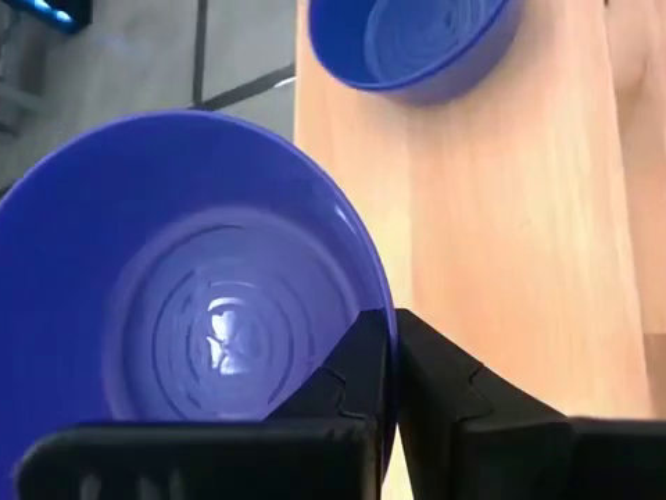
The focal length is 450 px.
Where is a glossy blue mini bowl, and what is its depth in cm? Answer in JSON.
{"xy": [408, 49], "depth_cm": 27.7}
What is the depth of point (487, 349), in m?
0.23
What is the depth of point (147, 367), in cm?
14.4
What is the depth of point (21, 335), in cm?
13.0
